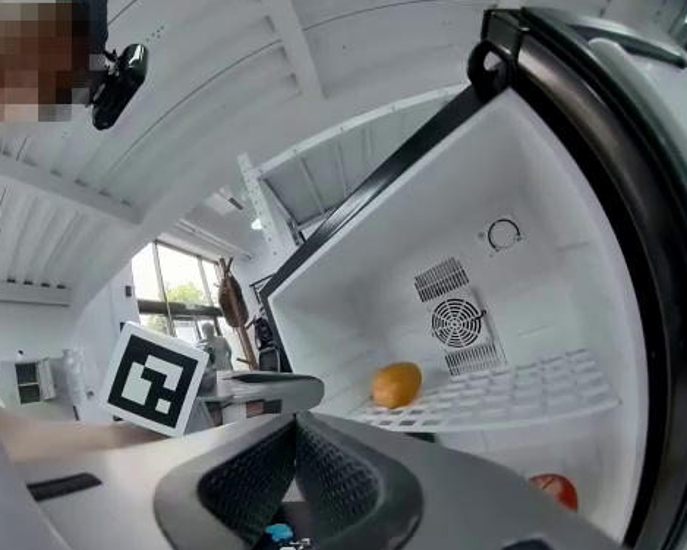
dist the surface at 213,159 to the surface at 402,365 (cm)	200
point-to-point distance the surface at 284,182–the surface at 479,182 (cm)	92
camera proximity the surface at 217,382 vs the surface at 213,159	surface at 217,382
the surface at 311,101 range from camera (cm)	153
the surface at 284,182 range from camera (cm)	97
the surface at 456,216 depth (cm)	30
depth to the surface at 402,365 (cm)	33
